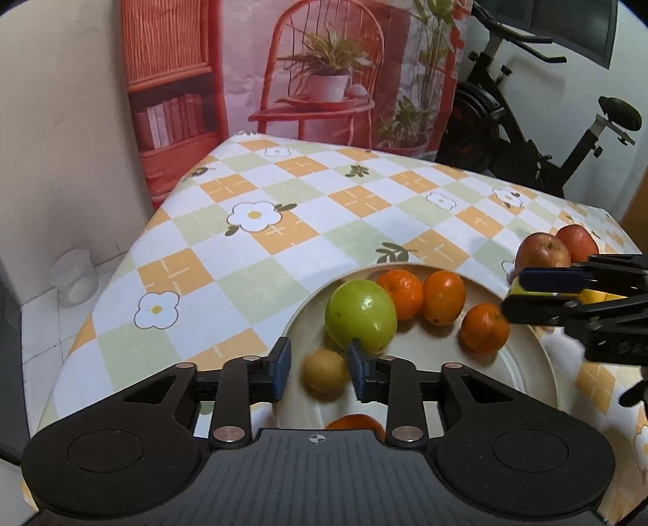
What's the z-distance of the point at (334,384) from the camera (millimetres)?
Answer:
Around 161 millimetres.
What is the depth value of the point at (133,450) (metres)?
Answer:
Around 0.047 metres.
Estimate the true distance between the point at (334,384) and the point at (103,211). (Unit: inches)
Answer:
Around 39.1 inches.
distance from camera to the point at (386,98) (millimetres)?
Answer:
Around 905 millimetres.
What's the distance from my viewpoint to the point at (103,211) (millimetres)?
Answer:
Around 799 millimetres.
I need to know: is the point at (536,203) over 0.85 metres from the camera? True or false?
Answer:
False.
